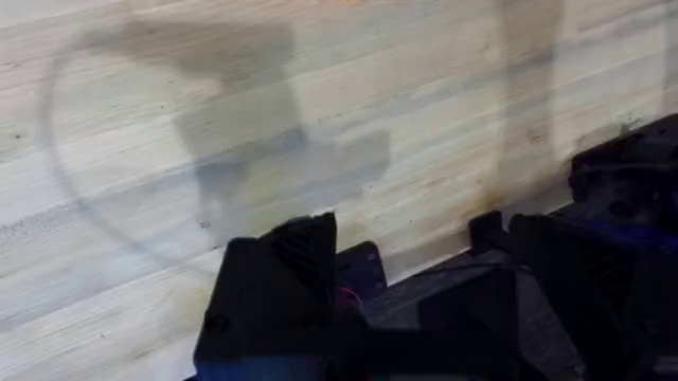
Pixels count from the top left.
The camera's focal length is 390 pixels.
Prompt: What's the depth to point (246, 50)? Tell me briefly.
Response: Depth: 34.6 centimetres.

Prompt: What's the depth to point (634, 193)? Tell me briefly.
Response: Depth: 49.6 centimetres.

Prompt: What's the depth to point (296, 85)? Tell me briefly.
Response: Depth: 36.9 centimetres.

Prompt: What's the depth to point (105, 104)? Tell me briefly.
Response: Depth: 32.2 centimetres.

